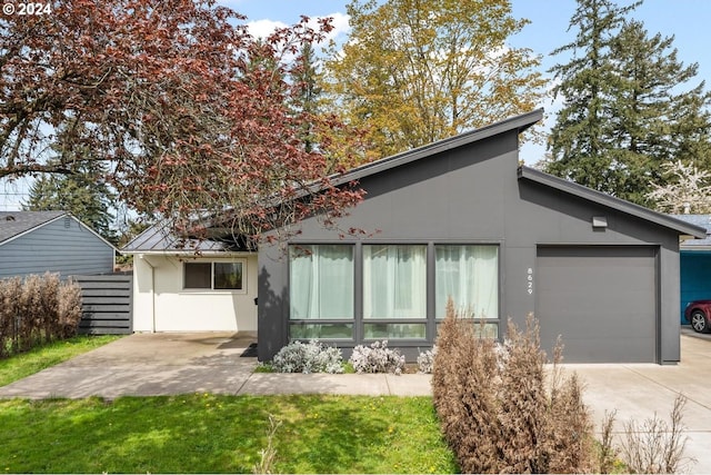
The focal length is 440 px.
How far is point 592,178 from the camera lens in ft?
92.1

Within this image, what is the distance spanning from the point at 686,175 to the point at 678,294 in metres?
19.7

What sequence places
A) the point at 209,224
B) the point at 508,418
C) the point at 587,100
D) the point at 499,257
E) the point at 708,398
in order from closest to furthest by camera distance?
the point at 508,418 < the point at 209,224 < the point at 708,398 < the point at 499,257 < the point at 587,100

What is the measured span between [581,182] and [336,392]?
2637 centimetres

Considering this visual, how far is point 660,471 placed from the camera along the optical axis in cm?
322

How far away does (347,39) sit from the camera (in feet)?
67.4

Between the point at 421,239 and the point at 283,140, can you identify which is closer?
the point at 283,140

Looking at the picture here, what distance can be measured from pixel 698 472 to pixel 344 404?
4.02m

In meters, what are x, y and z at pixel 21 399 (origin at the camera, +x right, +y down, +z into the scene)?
(-4.91, 2.38, 6.50)

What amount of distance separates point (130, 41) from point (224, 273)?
30.2ft

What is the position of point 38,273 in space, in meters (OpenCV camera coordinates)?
(-12.39, 1.39, 17.27)

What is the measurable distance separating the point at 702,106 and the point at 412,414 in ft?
110

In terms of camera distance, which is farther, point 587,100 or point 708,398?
point 587,100

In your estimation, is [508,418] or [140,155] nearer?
[508,418]

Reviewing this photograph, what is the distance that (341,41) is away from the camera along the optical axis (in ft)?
67.7

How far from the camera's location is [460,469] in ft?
14.2

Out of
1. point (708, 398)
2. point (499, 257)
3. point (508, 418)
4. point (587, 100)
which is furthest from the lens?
point (587, 100)

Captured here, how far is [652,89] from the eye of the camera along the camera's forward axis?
29172 mm

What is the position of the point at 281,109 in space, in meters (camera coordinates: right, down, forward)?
(-0.78, -1.35, 4.66)

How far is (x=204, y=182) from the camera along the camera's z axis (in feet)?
13.6

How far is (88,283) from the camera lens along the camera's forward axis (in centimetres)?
1188

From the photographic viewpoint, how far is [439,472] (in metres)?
4.39

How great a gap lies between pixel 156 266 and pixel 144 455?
8.50 m
